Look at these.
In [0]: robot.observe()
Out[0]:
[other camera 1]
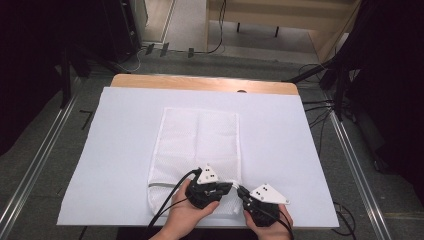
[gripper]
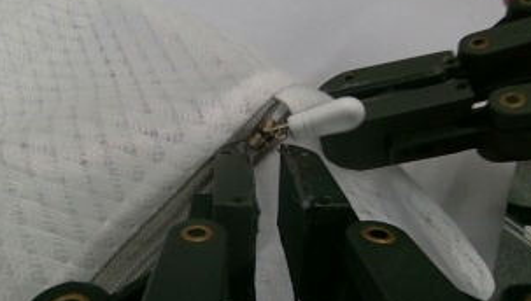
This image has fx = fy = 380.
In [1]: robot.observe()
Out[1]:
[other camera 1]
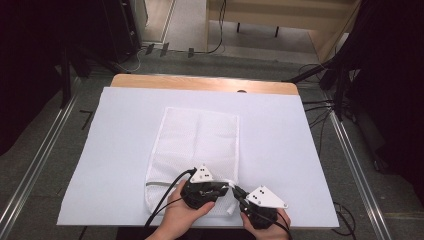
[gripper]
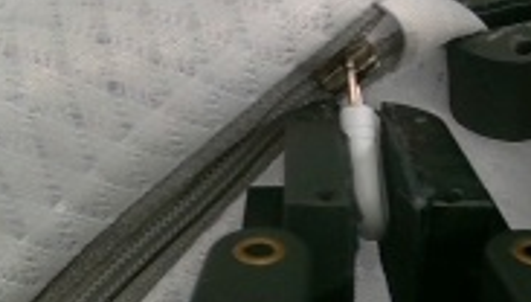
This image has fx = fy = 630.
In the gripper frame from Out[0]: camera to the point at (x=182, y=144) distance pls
About 108 mm.
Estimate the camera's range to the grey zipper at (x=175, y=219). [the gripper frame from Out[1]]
About 130 mm.
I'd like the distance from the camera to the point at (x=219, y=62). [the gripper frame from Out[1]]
About 125 mm.
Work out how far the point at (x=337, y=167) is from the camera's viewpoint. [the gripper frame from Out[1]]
About 89 mm.
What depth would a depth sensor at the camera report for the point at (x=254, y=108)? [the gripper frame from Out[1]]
About 118 mm.
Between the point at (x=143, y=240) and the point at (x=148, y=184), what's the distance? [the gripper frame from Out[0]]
About 15 mm.
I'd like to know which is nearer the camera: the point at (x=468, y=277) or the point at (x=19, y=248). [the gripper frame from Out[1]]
The point at (x=468, y=277).
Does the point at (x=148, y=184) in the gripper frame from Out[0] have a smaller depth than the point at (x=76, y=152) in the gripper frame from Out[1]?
Yes.
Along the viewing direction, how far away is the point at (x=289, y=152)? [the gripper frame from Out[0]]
About 102 mm.
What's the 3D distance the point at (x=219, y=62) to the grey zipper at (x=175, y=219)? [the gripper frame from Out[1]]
About 33 mm.
